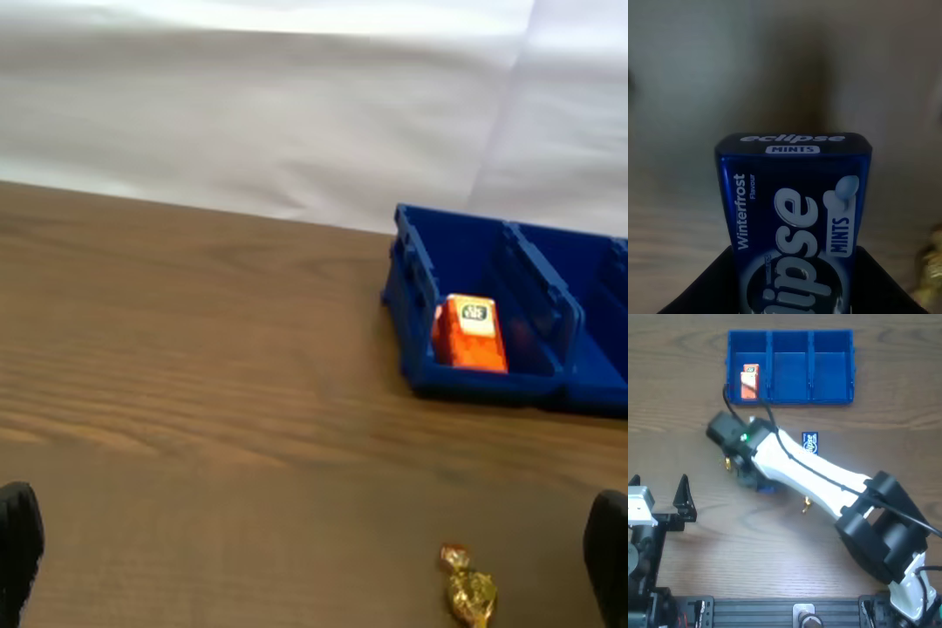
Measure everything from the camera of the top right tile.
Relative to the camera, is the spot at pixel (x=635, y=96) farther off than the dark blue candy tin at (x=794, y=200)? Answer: yes
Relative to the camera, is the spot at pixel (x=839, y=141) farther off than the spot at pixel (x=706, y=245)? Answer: no
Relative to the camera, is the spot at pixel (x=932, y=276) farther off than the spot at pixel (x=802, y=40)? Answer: yes
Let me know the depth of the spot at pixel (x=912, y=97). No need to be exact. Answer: The spot at pixel (x=912, y=97) sits about 6 inches away.
